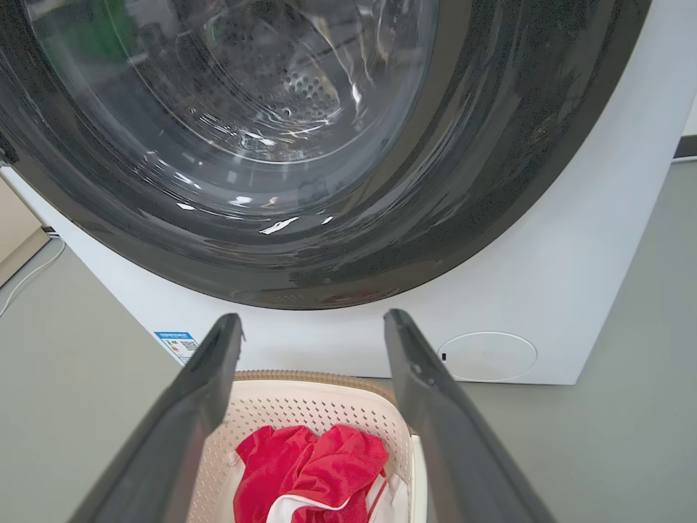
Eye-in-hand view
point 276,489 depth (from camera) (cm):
39.7
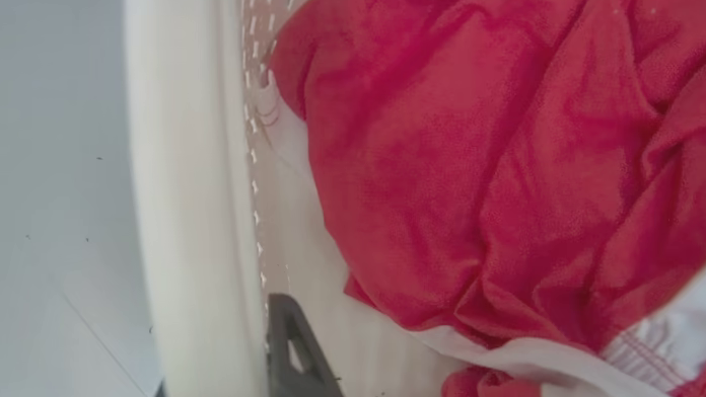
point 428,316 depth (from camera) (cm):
19.5
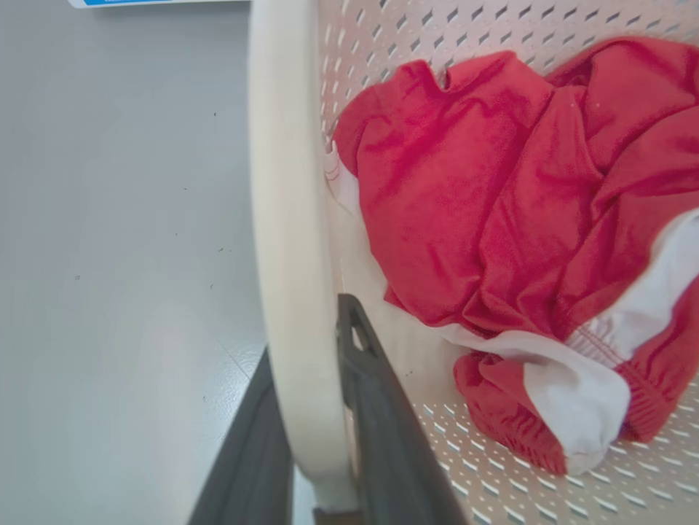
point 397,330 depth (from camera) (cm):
20.5
